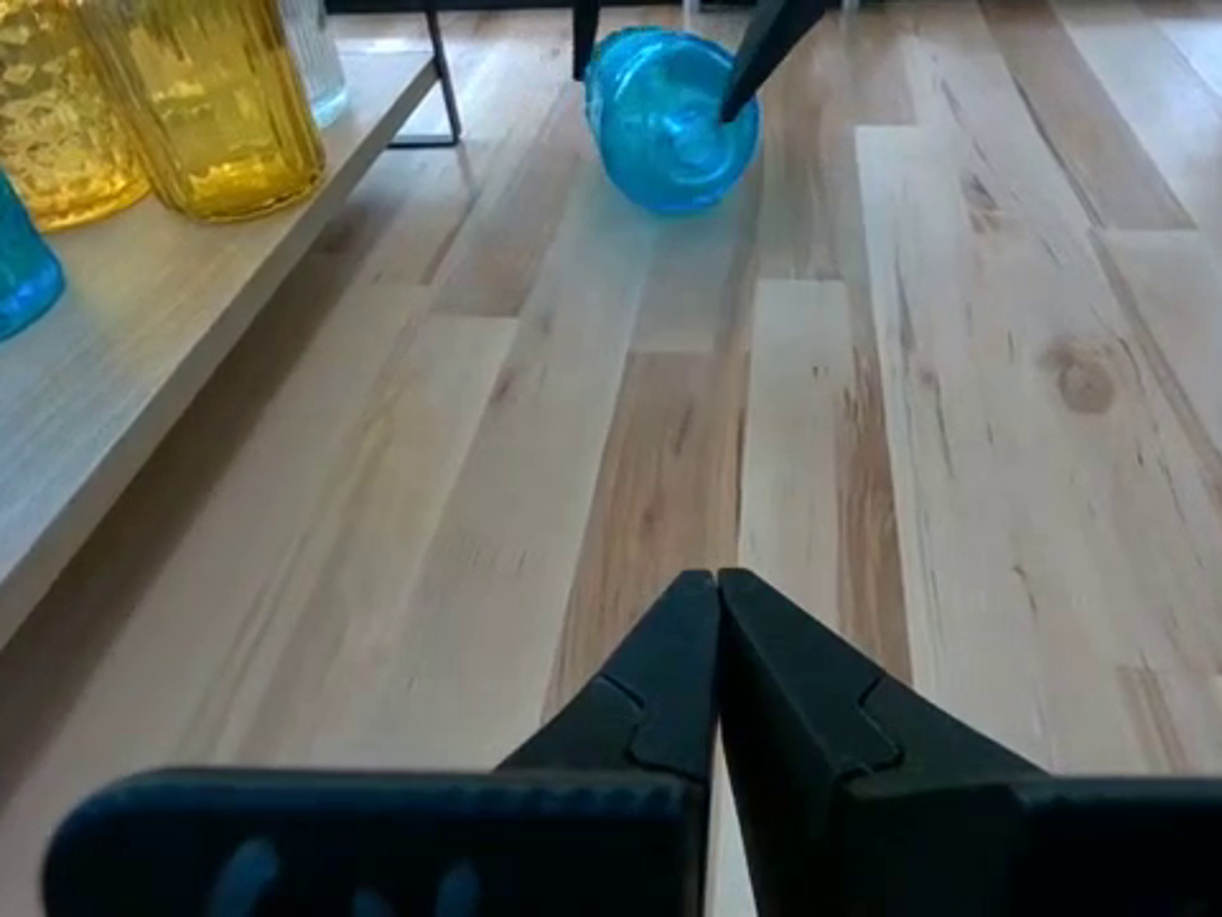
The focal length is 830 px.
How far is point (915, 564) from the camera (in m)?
0.224
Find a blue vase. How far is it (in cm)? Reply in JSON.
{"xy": [678, 154], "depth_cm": 31.8}
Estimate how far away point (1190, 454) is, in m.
0.246
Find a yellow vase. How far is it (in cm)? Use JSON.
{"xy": [197, 67], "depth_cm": 26.6}
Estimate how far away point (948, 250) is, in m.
0.333
